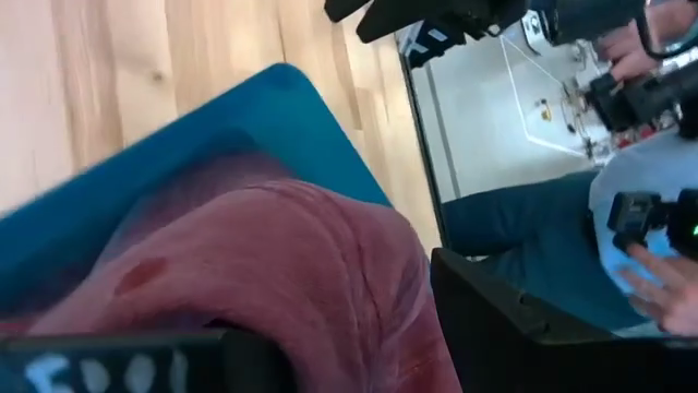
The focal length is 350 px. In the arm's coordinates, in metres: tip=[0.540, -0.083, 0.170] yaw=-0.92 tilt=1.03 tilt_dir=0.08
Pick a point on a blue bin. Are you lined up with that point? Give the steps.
Blue bin: at (269, 116)
Spot straight below the gripper: (211, 313)
Gap right in the image ≈ -0.001 m
Gap up in the image ≈ 0.115 m
Image right, in the arm's axes = (cos(yaw), sin(yaw)) = (cos(-0.92), sin(-0.92)) = (0.606, -0.796)
Image up, in the arm's axes = (-sin(yaw), cos(yaw)) = (0.796, 0.606)
Move = gap right × image right + gap up × image up = -0.001 × (0.606, -0.796) + 0.115 × (0.796, 0.606) = (0.091, 0.070) m
Goal = tip + move = (0.540, -0.083) + (0.091, 0.070) = (0.631, -0.013) m
Distance to move = √(0.091² + 0.070²) = 0.115 m
Lined up (within 0.02 m)? 0.115 ≥ 0.02, so no
